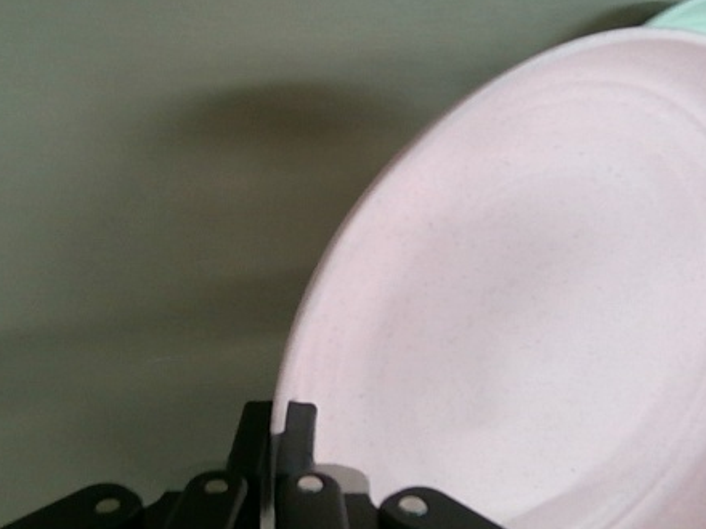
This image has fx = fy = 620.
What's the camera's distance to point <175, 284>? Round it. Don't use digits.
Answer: twenty-four centimetres
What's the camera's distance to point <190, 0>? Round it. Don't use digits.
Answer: twenty-one centimetres
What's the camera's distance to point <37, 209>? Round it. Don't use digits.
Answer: twenty-one centimetres
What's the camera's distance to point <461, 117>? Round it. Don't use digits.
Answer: fifteen centimetres
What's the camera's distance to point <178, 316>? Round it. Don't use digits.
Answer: twenty-five centimetres
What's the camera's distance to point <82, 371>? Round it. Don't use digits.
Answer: twenty-four centimetres
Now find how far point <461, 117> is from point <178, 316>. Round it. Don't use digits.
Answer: fifteen centimetres
